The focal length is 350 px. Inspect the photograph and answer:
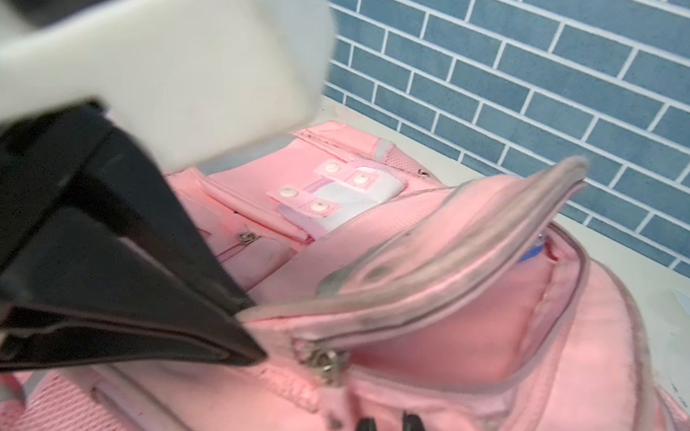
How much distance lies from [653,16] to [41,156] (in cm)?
56.0

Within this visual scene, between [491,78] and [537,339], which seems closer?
[537,339]

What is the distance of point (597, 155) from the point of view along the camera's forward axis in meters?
0.469

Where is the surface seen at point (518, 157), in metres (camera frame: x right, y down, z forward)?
(0.276, -0.084, 0.536)

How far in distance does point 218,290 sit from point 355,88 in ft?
2.042

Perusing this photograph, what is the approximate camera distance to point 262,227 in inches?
9.90

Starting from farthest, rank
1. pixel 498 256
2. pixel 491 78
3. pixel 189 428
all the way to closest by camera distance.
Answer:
pixel 491 78 > pixel 189 428 > pixel 498 256

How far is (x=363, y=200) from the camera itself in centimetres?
29.0

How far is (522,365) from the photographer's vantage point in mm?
123

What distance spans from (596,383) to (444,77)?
20.54 inches

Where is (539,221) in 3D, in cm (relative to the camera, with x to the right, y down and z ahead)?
(6.3, 0.2, 10.7)

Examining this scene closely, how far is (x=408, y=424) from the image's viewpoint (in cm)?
8.4

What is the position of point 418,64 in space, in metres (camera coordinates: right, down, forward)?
(0.124, -0.230, 0.583)

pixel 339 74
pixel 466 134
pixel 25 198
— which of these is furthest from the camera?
pixel 339 74

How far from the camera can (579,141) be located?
18.77 inches

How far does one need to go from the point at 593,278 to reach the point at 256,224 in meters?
0.203

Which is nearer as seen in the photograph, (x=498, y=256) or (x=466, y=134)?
(x=498, y=256)

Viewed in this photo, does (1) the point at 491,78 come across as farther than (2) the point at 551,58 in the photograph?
Yes

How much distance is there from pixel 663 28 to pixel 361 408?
1.735 ft

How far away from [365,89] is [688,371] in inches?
23.07

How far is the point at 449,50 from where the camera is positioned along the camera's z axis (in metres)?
0.544

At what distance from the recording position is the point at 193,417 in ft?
0.380

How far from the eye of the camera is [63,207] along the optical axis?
0.259 feet
